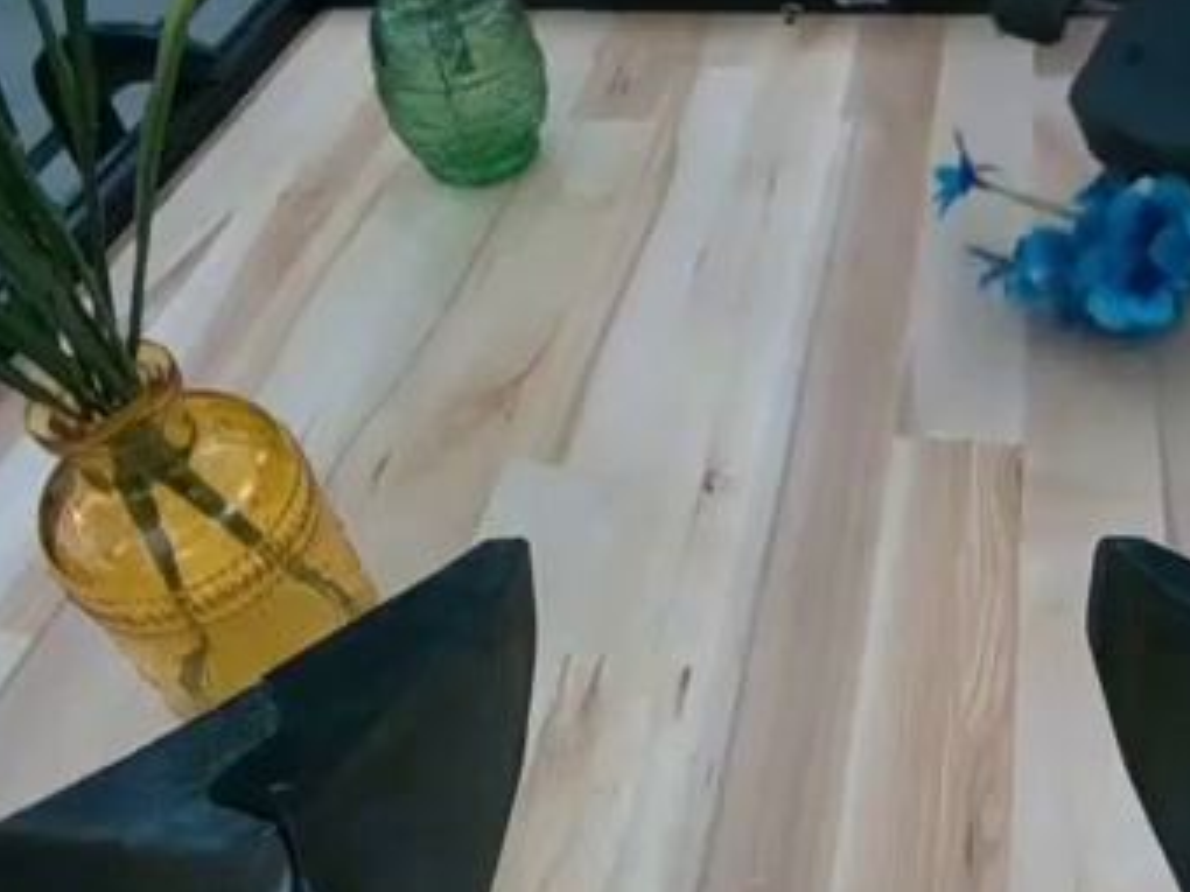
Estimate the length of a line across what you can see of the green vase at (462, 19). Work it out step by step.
Physical size ~ 6.5 cm
Edge pixels: (371, 50), (517, 1)
Size in the image = sqrt((517 - 371)**2 + (50 - 1)**2) = 154 px
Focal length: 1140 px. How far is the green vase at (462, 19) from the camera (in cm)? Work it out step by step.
Distance from the camera = focal length * physical size / size in the image = 1140 * 6.5 / 154 = 48.1 cm
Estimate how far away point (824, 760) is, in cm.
31.1
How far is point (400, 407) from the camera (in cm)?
42.4
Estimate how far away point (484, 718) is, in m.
0.090
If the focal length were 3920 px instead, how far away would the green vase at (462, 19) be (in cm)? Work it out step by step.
Distance from the camera = focal length * physical size / size in the image = 3920 * 6.5 / 154 = 165.5 cm
